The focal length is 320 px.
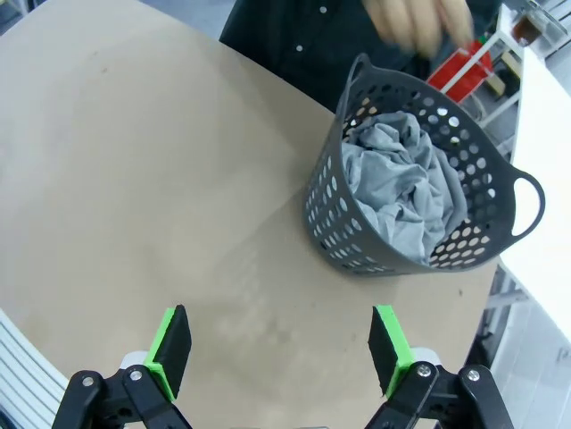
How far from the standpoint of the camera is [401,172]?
37.3 cm

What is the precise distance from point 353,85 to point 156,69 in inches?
14.08

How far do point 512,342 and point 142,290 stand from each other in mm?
1688

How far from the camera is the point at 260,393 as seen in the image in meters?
0.383

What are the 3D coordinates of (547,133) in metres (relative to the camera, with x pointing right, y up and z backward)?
(0.841, 0.287, -0.768)

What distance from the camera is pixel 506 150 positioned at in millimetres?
1955

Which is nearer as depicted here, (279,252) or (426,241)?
(426,241)

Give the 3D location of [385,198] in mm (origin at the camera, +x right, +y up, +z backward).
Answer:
(124, 30, -390)

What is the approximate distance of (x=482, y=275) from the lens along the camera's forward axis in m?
0.524

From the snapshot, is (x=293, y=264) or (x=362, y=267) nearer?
(x=362, y=267)

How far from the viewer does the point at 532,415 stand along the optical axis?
0.901m

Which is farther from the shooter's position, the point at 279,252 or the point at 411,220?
the point at 279,252

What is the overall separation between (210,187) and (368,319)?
296 millimetres

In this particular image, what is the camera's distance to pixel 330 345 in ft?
1.389

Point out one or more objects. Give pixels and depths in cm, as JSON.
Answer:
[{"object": "basket", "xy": [335, 210], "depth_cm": 33.3}, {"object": "grey pants", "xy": [406, 192], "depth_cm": 38.2}]

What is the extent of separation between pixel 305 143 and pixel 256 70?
169 mm

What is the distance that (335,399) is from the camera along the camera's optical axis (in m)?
0.401

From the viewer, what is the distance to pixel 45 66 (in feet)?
1.444
